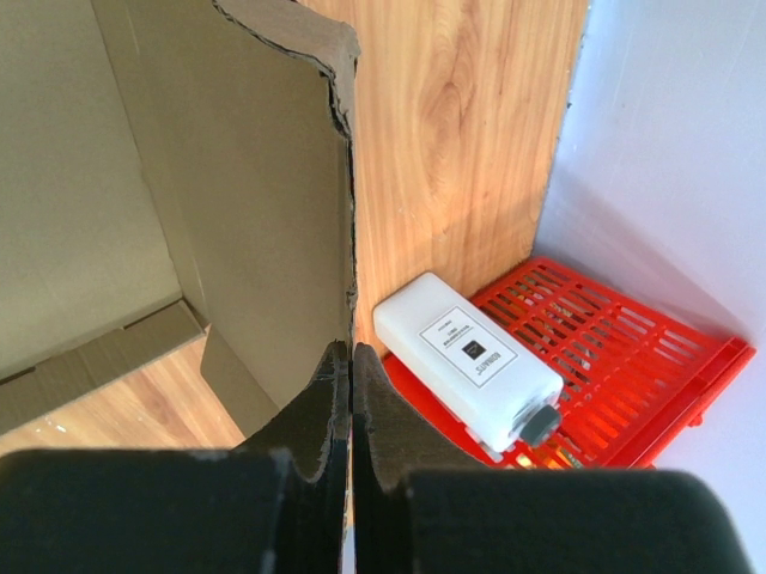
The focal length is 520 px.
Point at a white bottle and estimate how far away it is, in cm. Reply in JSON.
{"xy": [496, 385], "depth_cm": 41.2}
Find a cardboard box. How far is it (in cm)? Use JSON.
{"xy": [97, 172], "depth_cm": 24.5}
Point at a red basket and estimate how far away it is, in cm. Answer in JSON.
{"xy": [646, 370], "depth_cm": 49.2}
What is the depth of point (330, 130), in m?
0.117
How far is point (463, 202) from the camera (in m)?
0.475
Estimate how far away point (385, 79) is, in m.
0.330
